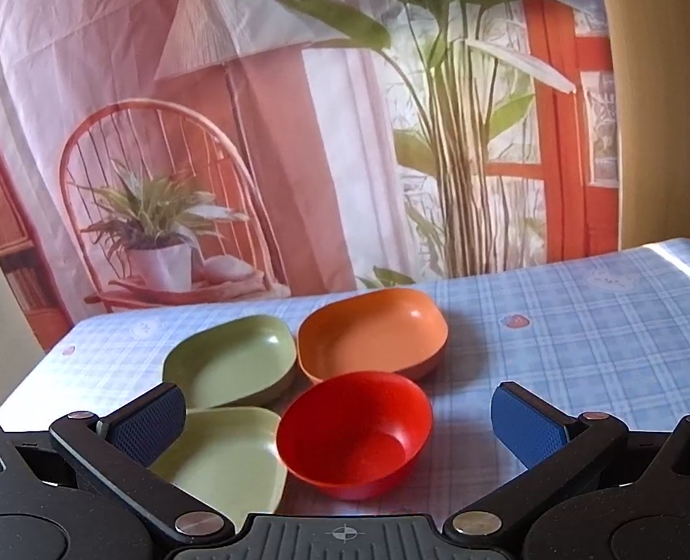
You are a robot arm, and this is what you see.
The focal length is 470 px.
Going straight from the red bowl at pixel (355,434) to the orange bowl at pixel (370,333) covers 15 centimetres.
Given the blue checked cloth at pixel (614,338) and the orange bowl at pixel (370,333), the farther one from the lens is the orange bowl.
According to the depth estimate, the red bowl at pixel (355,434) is 39 centimetres from the camera.
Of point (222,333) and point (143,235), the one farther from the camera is point (143,235).
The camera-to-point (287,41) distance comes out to 56 centimetres.
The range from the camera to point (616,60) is 47 centimetres.
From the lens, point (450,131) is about 58 centimetres away.
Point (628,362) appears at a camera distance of 38 centimetres.
